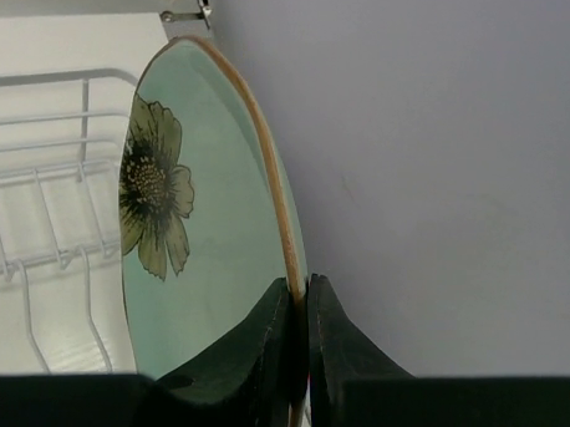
pixel (493,230) depth estimate	28.0 cm
pixel (439,233) distance from lens	31.5 cm
pixel (555,193) camera distance	24.2 cm
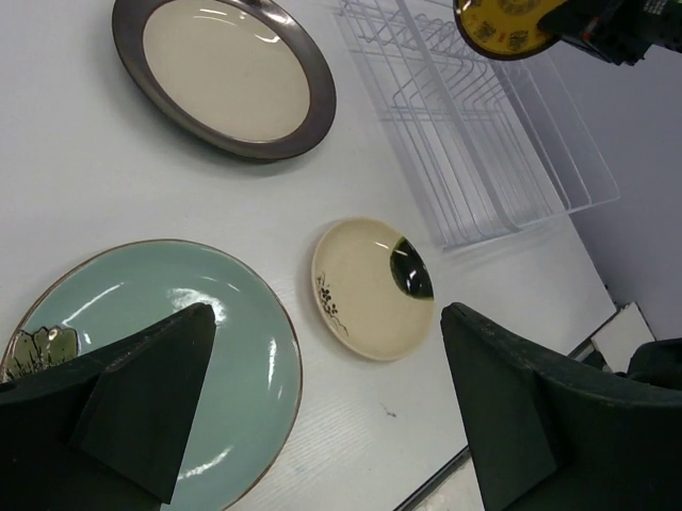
pixel (131,219) depth estimate	33.1 cm
pixel (432,223) distance from lens	53.0 cm
pixel (171,457) camera distance	11.2 cm
